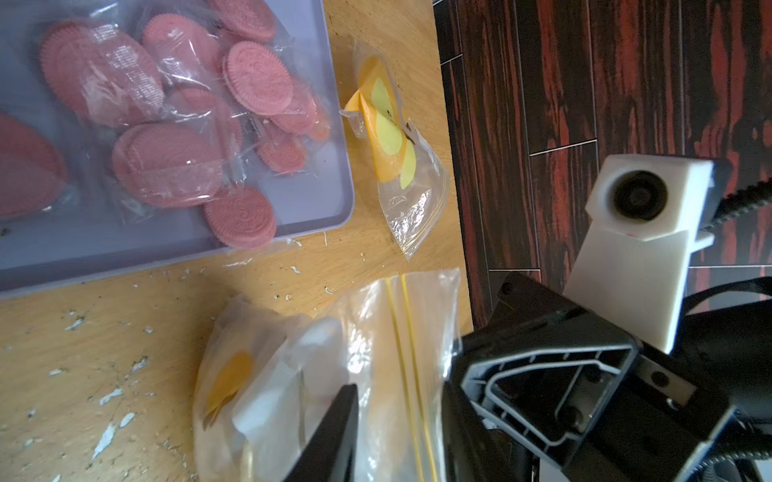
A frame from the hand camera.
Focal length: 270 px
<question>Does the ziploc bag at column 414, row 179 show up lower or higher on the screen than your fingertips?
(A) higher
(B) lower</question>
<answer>A</answer>
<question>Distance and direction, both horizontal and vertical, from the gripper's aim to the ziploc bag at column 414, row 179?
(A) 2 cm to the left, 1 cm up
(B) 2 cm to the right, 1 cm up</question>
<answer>B</answer>
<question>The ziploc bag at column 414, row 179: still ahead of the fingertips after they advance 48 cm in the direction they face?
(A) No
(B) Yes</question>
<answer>A</answer>
